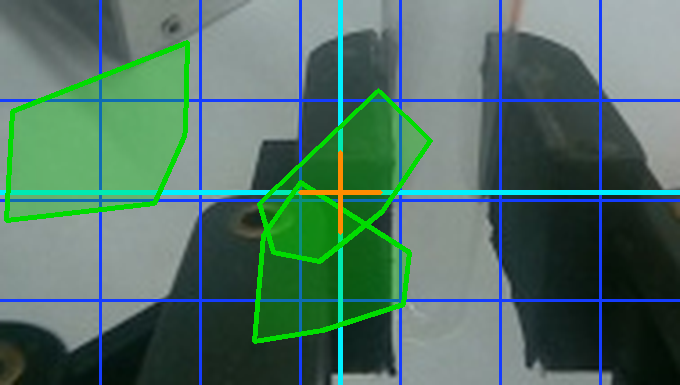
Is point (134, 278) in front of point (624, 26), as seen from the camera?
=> Yes
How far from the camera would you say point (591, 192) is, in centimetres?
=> 7.2 cm
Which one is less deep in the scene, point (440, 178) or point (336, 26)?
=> Point (440, 178)
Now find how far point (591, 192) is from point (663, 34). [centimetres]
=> 22.3 cm
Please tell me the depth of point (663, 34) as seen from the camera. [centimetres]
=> 26.7 cm
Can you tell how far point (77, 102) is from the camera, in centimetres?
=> 24.0 cm
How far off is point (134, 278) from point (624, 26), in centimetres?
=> 18.4 cm
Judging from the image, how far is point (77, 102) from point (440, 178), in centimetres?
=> 18.1 cm
